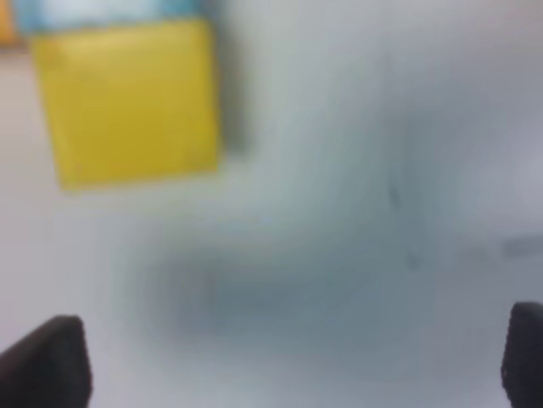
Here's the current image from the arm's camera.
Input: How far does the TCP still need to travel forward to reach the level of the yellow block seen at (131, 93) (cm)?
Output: 2.7 centimetres
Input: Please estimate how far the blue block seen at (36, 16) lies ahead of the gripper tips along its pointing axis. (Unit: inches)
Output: 1.1 inches
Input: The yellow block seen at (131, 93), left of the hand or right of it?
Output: left
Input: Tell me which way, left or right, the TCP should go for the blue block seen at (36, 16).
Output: left
